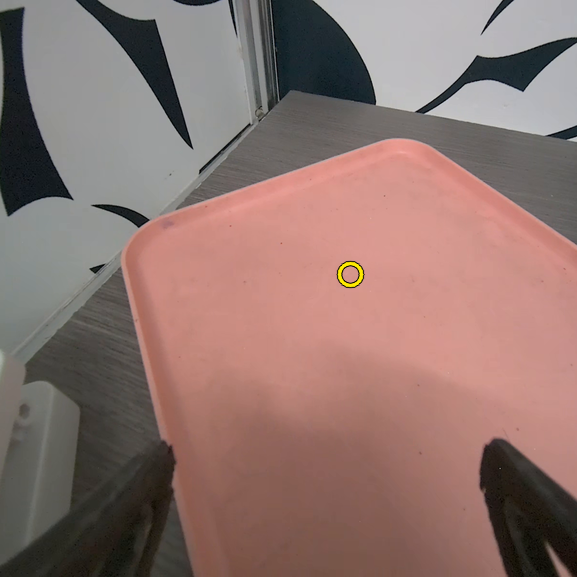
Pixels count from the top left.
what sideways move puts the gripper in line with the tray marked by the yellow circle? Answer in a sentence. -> It comes to 21 mm right.
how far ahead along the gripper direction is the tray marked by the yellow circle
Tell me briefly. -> Estimated 137 mm.
